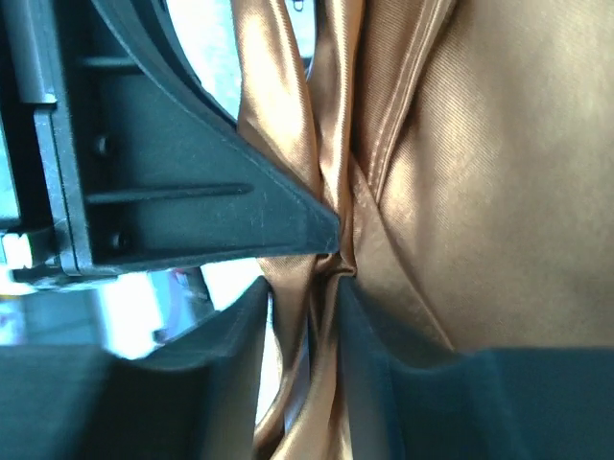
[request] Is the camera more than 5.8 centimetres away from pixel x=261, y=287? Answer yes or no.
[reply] Yes.
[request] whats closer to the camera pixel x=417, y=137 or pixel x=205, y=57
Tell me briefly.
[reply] The closer one is pixel x=417, y=137.
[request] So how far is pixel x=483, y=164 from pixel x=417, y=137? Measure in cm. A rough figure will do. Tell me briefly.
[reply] Somewhere around 2 centimetres.
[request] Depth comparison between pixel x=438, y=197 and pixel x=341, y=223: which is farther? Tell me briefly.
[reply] Pixel x=341, y=223 lies farther out.
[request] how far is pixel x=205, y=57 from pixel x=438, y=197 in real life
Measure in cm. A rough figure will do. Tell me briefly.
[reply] It's about 20 centimetres.
